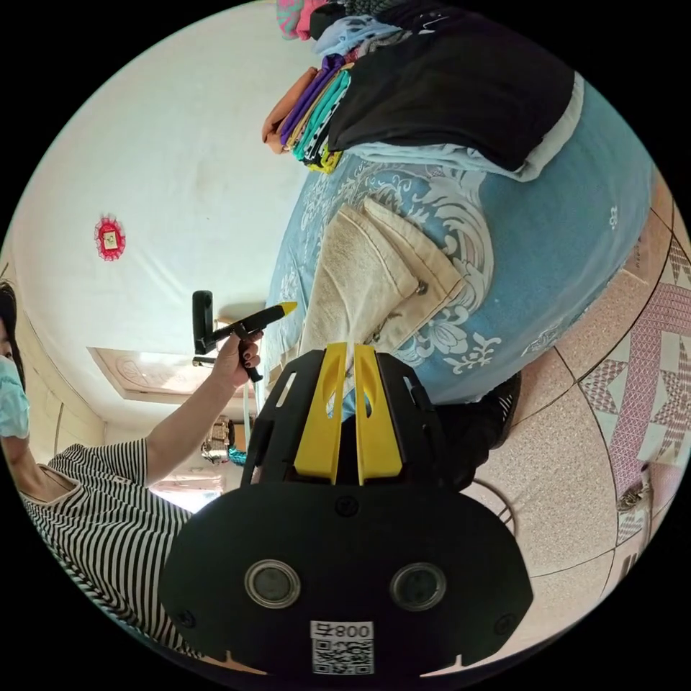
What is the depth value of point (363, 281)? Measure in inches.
10.6 in
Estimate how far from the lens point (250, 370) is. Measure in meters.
0.363 m
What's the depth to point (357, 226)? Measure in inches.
11.2 in
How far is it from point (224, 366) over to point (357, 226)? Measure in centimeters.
33.6 cm
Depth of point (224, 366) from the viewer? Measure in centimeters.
33.5 cm
